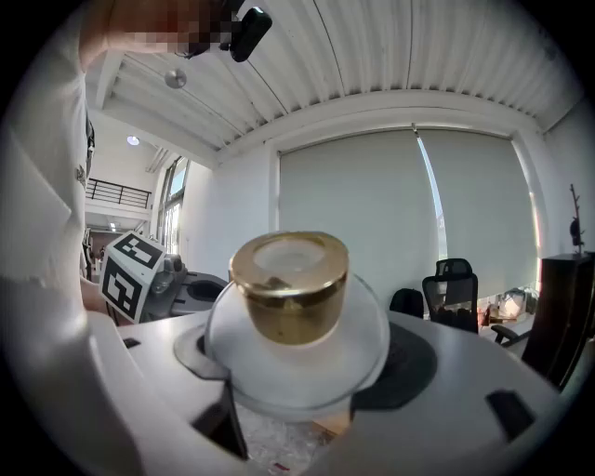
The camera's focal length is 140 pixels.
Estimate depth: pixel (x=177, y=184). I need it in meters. 4.021 meters
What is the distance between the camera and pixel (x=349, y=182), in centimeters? 151.0 centimeters
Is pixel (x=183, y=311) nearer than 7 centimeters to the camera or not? no
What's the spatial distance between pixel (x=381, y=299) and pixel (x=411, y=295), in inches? 12.5 inches
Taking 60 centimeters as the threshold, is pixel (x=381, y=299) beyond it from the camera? yes
